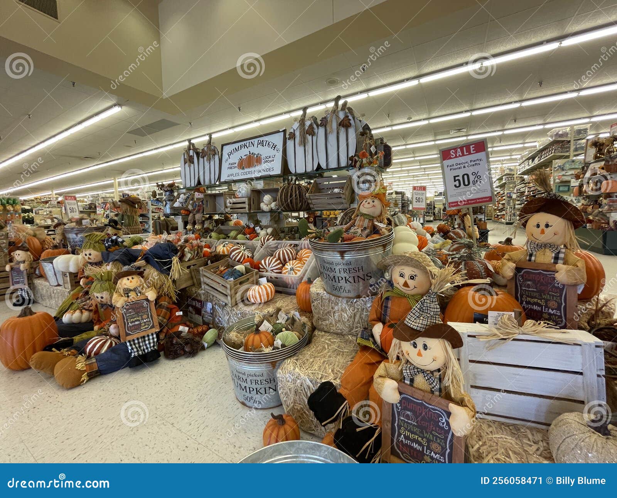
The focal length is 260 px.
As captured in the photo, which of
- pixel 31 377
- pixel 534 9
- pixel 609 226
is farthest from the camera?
pixel 609 226

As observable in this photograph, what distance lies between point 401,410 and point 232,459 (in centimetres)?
95

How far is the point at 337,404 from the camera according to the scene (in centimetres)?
121

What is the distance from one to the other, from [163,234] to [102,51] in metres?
3.25

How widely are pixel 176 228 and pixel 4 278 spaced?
252cm

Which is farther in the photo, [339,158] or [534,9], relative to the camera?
[534,9]

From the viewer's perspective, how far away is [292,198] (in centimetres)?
299

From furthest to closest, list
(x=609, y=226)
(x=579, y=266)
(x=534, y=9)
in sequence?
(x=609, y=226) > (x=534, y=9) > (x=579, y=266)

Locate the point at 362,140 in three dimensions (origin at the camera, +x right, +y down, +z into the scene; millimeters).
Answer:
(537, -1073, 2584)

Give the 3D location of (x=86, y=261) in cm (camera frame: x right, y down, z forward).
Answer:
(-269, 16, 315)

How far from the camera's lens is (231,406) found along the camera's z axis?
1714mm

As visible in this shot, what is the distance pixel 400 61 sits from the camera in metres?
5.13

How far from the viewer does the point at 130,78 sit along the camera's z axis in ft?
15.3

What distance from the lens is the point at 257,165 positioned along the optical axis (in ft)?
11.0

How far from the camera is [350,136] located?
2586mm

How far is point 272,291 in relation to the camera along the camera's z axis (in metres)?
2.33

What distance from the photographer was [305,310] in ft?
7.00

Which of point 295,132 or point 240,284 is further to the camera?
point 295,132

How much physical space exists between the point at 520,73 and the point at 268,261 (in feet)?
23.6

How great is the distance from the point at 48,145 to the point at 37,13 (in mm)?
8323

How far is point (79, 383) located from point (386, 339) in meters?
2.27

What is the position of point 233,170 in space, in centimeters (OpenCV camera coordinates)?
(-104, -108, 361)

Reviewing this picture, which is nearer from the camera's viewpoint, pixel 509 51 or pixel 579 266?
pixel 579 266
